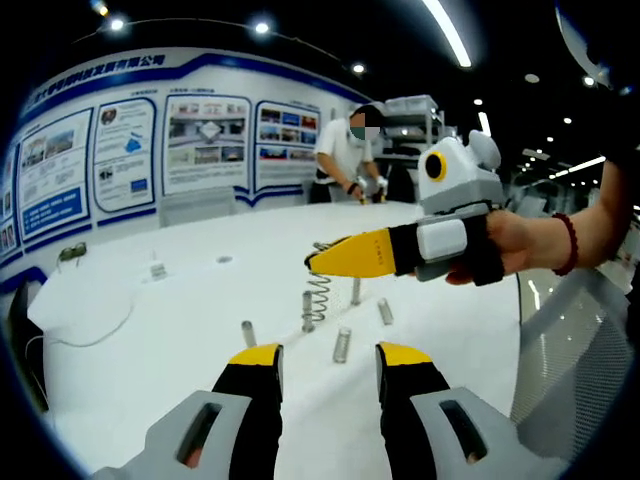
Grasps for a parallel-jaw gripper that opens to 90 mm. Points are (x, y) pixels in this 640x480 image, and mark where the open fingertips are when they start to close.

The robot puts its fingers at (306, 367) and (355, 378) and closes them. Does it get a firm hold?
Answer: No

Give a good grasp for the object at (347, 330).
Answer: [[327, 343], [357, 348]]

